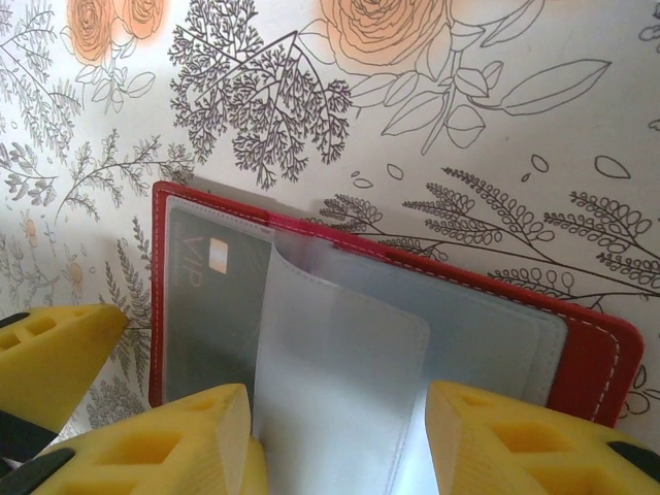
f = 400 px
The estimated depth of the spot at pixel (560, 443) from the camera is 0.07 metres.
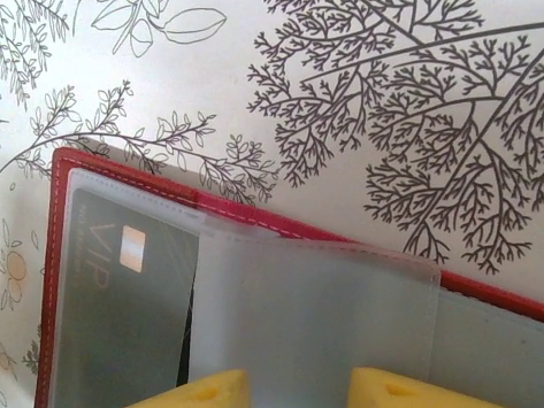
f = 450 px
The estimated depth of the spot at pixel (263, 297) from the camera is 0.10 metres.
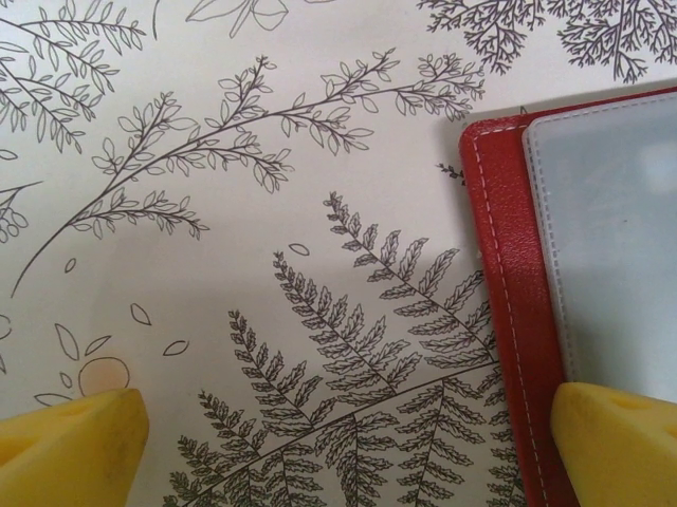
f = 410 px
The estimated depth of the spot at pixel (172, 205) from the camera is 0.10 metres.
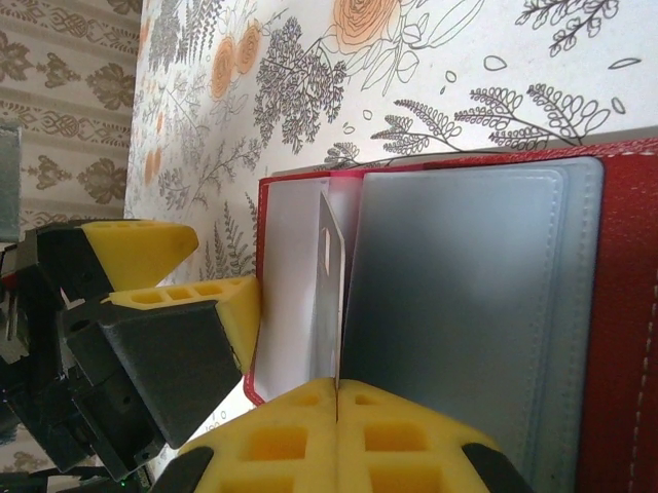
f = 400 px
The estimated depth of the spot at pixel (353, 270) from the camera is 0.13 metres.
